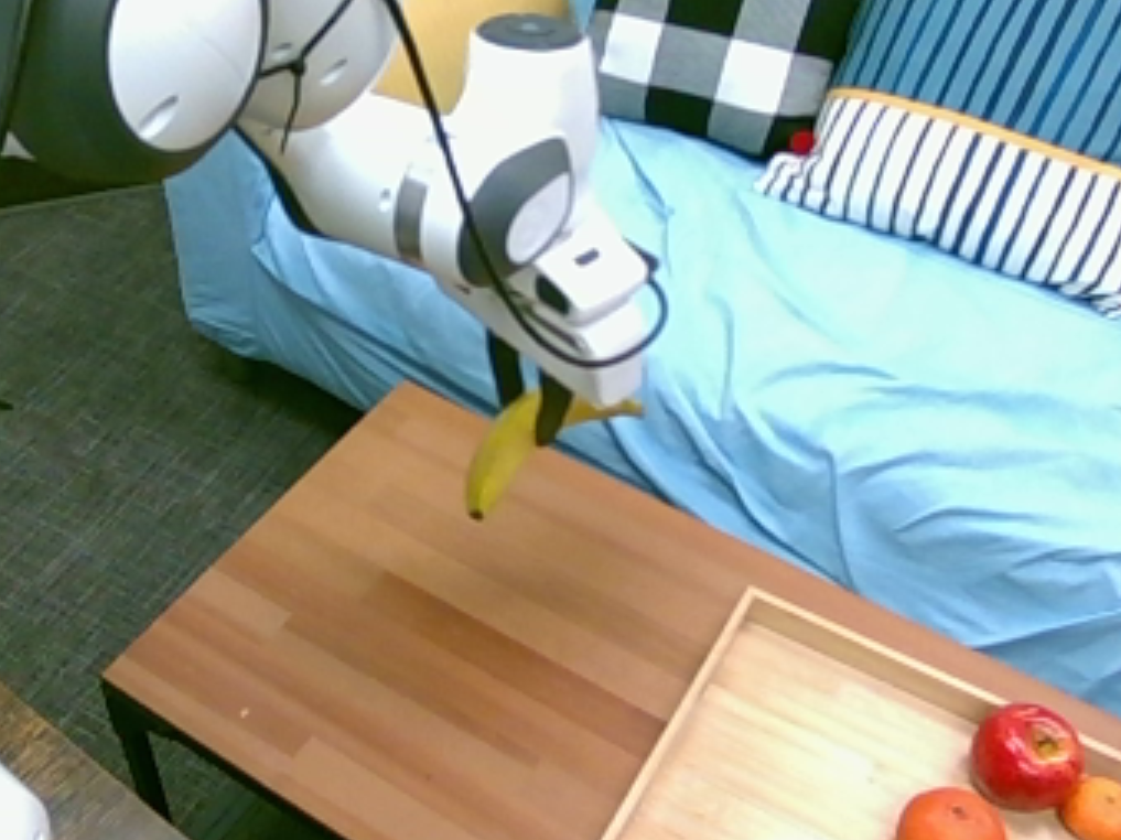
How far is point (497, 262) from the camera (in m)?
0.80
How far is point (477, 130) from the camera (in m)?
0.80
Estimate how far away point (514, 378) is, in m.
1.06
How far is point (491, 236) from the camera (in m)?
0.79
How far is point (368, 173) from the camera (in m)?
0.82
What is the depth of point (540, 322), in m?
0.96
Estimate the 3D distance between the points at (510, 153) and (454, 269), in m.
0.08
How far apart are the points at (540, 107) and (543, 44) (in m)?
0.04
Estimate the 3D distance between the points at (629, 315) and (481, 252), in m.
0.17
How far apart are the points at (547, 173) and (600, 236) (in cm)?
12.2
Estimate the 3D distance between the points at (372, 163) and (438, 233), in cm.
6.2
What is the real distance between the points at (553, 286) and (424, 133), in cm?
14.5
